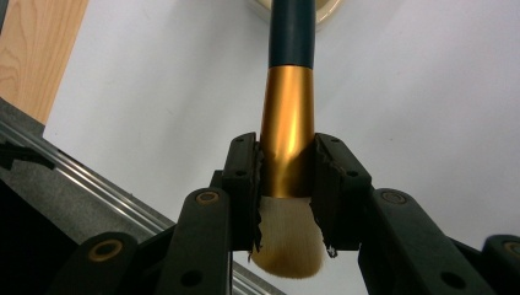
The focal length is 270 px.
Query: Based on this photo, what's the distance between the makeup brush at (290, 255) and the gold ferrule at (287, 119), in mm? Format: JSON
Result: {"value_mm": 48}
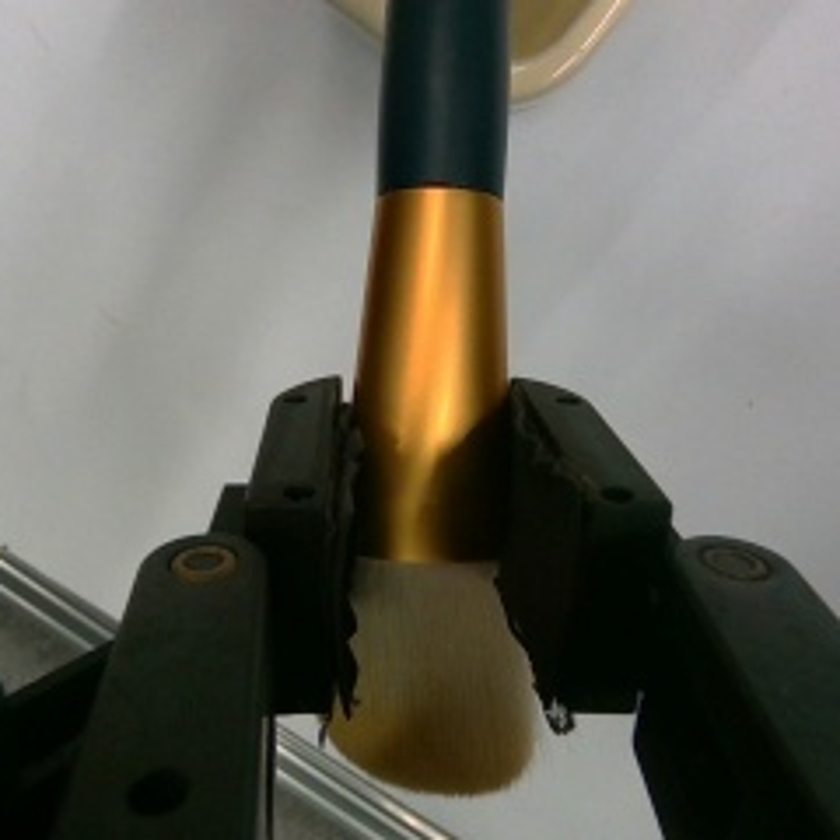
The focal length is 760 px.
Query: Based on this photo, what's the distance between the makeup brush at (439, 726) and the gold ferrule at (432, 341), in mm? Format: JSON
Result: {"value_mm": 48}
